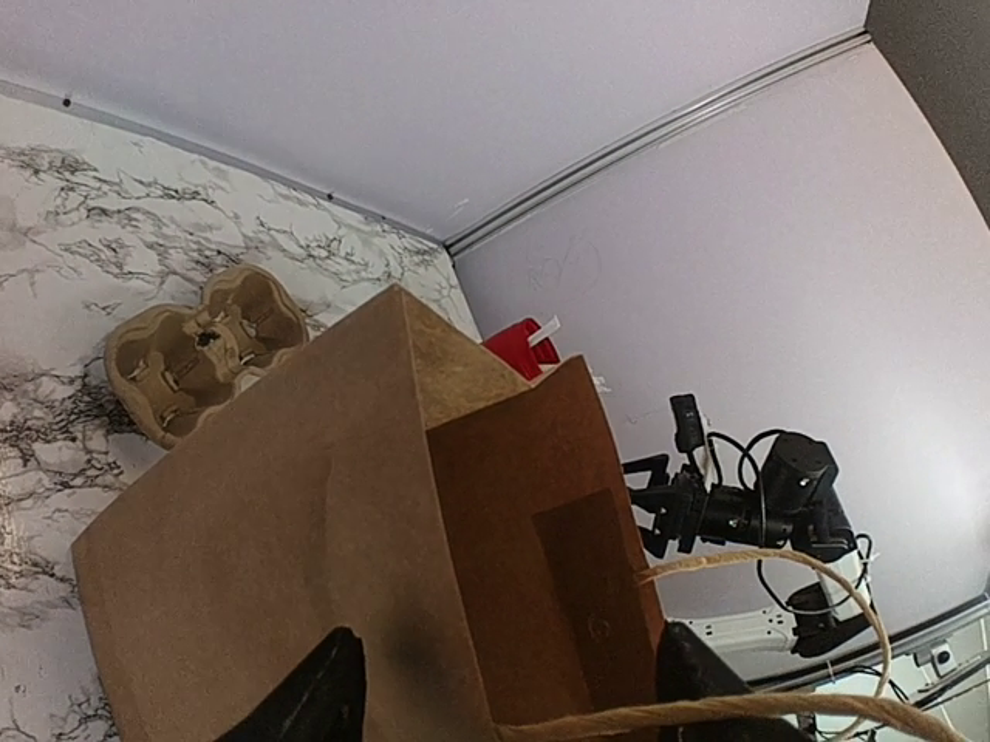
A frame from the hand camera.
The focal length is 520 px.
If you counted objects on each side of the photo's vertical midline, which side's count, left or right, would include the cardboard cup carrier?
Left.
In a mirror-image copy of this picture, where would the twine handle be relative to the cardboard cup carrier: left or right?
Left.
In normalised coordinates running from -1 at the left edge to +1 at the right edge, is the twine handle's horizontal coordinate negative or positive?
Positive.
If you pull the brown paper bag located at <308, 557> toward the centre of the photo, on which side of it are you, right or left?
Right.
